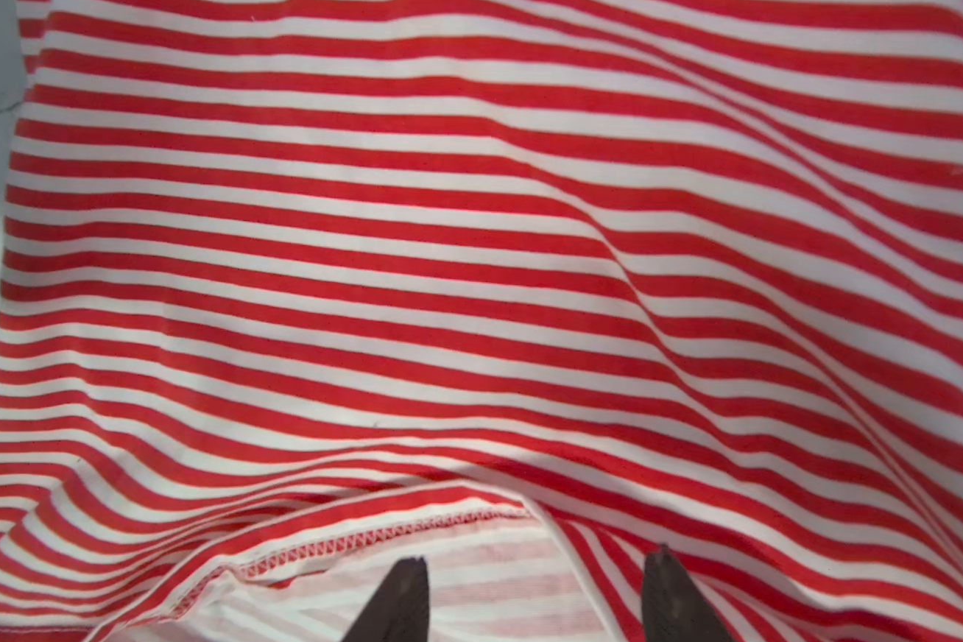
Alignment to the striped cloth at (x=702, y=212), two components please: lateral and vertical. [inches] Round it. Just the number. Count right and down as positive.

(2, -2)

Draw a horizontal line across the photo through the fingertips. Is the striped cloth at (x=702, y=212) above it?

yes

